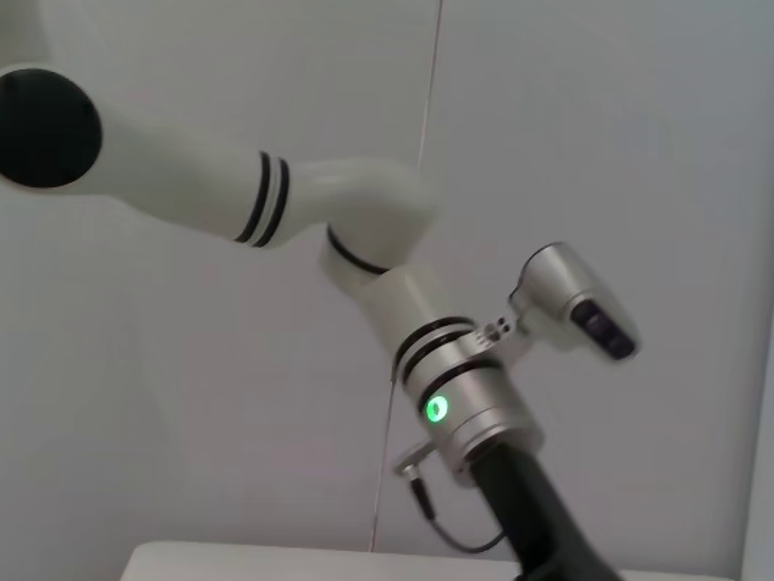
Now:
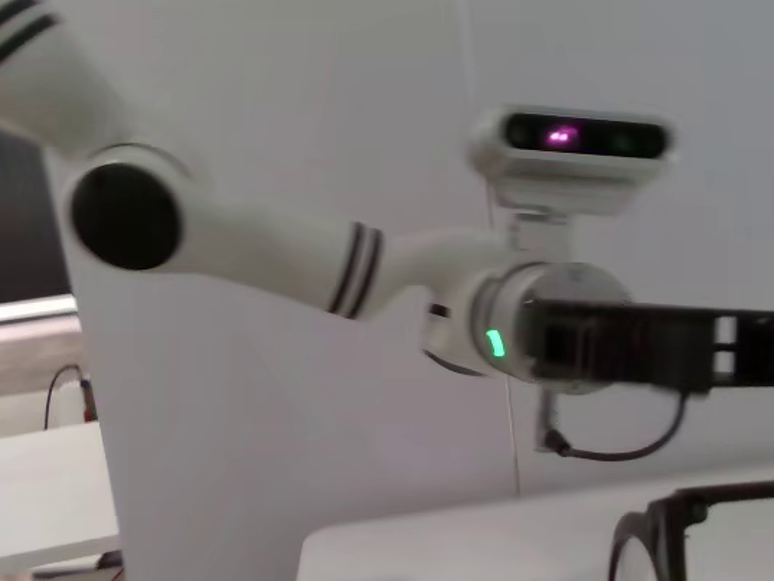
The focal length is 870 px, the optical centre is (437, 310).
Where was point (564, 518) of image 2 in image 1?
[412, 579]
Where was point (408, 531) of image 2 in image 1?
[248, 563]
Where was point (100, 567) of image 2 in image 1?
out of view
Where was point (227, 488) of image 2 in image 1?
[60, 481]
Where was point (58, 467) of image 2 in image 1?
out of view
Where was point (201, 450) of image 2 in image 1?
[42, 434]
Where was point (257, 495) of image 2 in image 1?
[92, 496]
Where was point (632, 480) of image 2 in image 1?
[486, 556]
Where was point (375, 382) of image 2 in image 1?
[249, 401]
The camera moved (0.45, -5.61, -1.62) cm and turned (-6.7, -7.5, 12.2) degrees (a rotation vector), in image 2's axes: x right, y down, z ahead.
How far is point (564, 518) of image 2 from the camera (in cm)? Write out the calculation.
In image 1: (412, 579)
Lens distortion: small
With the camera's turn undone = (412, 579) rotated by (6.7, 7.5, -12.2) degrees = (570, 461)
Parallax in y = 461 - 518 = -57 px
Pixels from centre = 461 - 310 = 151 px
Depth = (focal length · move down - pixels from centre · move ahead) / parallax = (870 · (-5.61) - 151 · (-1.62)) / (-57) = (-4880.7 - (-244.62)) / (-57) = -4636.08 / (-57) = 81.3 cm
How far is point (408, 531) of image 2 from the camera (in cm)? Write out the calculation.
In image 1: (248, 563)
Lens distortion: small
With the camera's turn undone = (248, 563) rotated by (6.7, 7.5, -12.2) degrees = (412, 474)
Parallax in y = 474 - 531 = -57 px
Pixels from centre = 474 - 310 = 164 px
Depth = (focal length · move down - pixels from centre · move ahead) / parallax = (870 · (-5.61) - 164 · (-1.62)) / (-57) = (-4880.7 - (-265.68)) / (-57) = -4615.02 / (-57) = 81.0 cm
